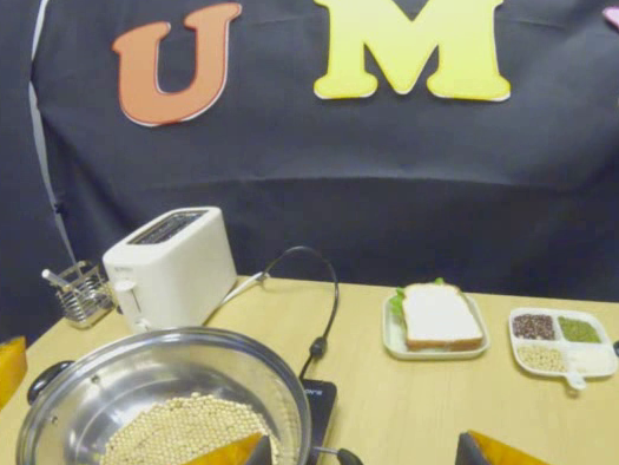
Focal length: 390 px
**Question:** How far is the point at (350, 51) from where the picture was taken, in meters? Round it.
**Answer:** 0.65 m

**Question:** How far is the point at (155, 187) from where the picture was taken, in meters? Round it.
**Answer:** 0.80 m

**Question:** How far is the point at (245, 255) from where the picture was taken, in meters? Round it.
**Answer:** 0.82 m

